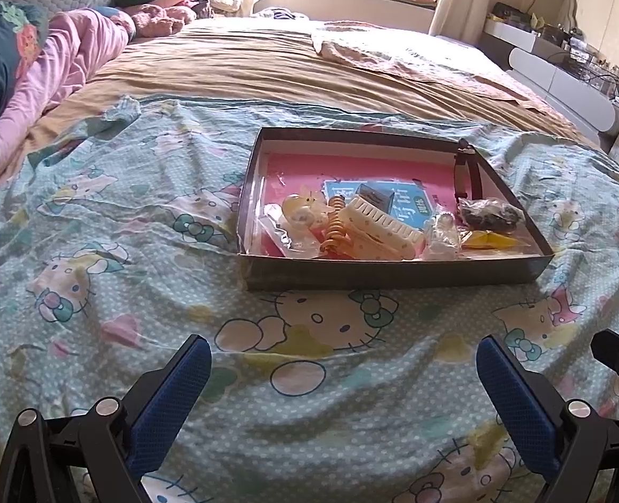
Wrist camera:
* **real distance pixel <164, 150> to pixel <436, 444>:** 46 centimeters
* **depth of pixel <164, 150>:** 42 centimeters
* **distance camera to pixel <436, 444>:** 18 centimeters
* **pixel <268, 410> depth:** 19 centimeters
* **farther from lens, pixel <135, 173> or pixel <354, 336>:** pixel <135, 173>
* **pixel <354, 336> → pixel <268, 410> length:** 9 centimeters
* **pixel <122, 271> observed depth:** 26 centimeters
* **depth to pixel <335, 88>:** 63 centimeters
